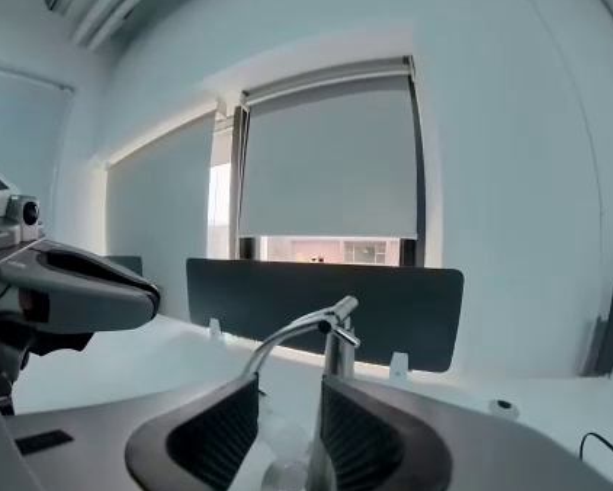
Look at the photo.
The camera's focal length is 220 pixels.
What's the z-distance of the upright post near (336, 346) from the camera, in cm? 14.4
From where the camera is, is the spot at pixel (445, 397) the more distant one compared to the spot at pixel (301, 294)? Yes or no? no
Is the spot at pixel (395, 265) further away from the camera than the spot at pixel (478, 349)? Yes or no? yes
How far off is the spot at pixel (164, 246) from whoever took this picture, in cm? 104.2
